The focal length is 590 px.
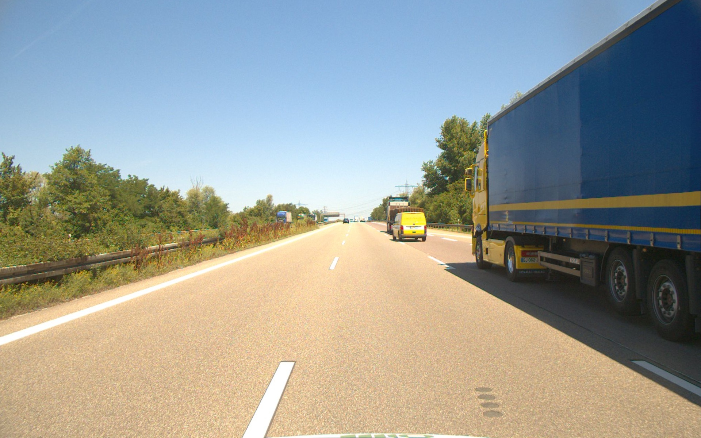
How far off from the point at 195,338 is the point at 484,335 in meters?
3.72

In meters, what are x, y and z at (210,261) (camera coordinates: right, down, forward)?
(-5.37, 1.61, 21.69)

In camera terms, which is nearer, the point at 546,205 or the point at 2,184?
the point at 546,205

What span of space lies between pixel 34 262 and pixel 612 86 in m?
10.5

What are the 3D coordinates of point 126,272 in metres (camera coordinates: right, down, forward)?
(-5.89, 1.39, 15.10)

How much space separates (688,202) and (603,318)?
249 cm

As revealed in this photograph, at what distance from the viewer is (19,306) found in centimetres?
1031

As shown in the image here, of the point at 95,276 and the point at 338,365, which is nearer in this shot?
the point at 338,365

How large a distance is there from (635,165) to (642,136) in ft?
1.29

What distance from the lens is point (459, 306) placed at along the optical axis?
10029mm

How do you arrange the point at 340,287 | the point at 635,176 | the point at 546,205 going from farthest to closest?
the point at 340,287
the point at 546,205
the point at 635,176

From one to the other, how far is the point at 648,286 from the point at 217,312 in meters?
6.47

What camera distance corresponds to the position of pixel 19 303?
10.4 meters

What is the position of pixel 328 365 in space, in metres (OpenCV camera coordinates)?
(-0.29, 1.47, 6.07)

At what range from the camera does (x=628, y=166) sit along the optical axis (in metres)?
8.31

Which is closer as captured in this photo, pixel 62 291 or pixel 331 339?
pixel 331 339

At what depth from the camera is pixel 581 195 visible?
10.1 m

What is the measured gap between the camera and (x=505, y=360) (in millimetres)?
6288

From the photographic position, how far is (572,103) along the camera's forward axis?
10422mm

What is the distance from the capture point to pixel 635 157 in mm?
8118

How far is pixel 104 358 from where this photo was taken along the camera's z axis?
660cm

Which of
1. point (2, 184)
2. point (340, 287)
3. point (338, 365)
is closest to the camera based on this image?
point (338, 365)

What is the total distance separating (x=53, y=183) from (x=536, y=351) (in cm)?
6484
